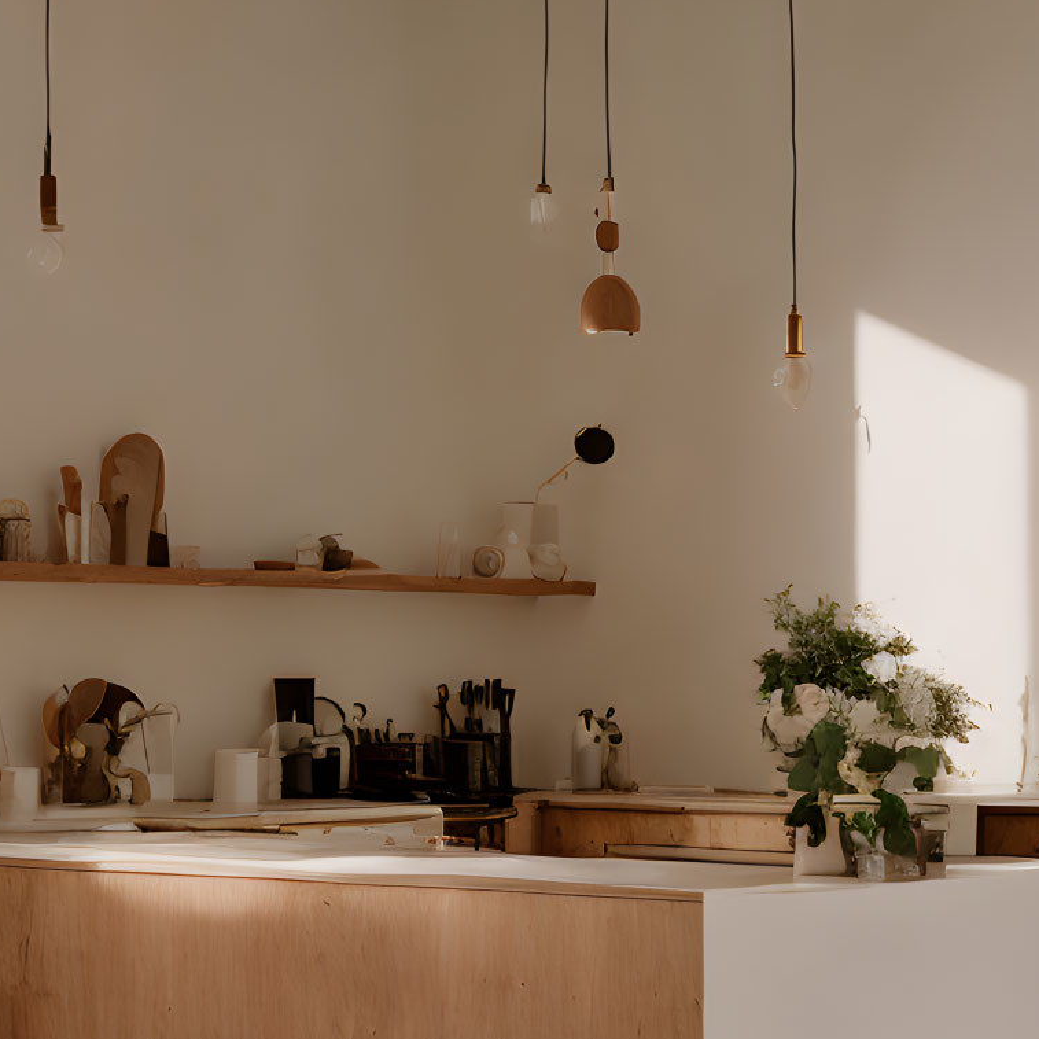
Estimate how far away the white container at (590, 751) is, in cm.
686.7
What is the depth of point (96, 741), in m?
5.859
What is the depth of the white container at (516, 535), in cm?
714.3
